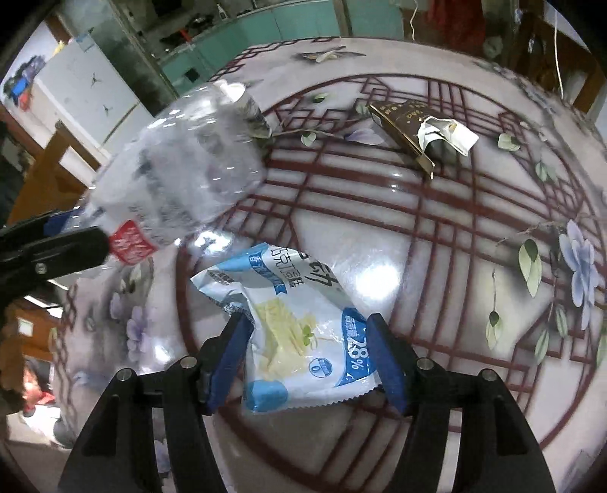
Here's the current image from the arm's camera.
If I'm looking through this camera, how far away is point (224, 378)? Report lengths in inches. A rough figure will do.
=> About 3 in.
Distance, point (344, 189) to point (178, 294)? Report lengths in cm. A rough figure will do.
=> About 15 cm.
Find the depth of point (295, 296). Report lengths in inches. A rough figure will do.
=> About 5 in.
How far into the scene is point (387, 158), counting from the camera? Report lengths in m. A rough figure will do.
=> About 0.17 m.
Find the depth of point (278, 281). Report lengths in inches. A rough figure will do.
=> About 5 in.
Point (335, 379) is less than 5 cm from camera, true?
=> No.
